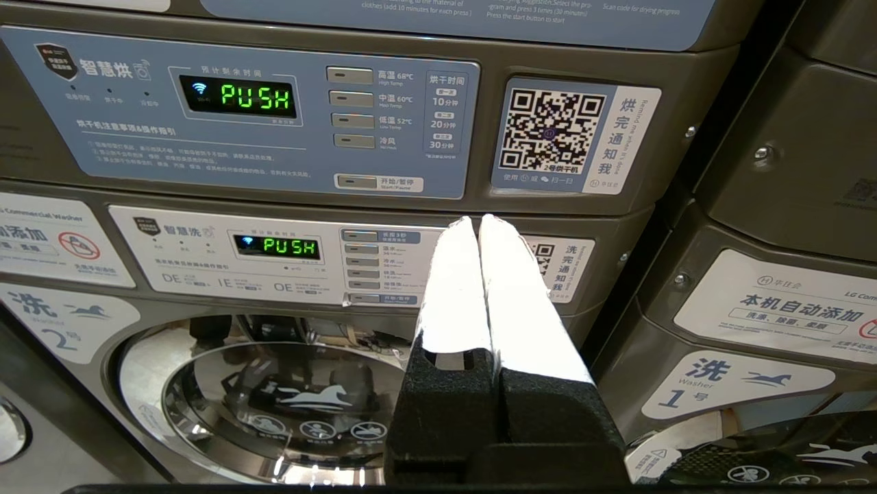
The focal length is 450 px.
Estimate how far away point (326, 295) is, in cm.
42.1
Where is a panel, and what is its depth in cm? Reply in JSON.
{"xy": [240, 109], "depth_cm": 28.8}
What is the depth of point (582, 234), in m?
0.38
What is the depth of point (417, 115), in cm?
29.1
